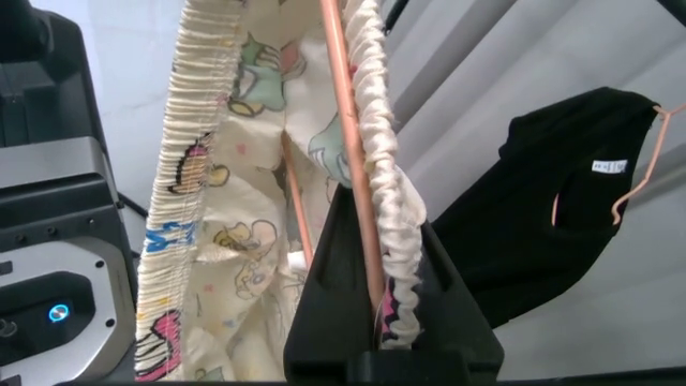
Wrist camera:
Query: Please tell me the depth of point (45, 269) as seen from the camera.
[1] 0.333 meters
[2] 0.519 meters
Result: [1]
Query: Is point (114, 303) nearer than 0.25 meters to the camera or not?
[1] No
[2] Yes
Result: [1]
Query: Tell me how far it is between point (140, 93) and point (114, 303).
[1] 0.757 meters
[2] 1.213 meters
Result: [2]
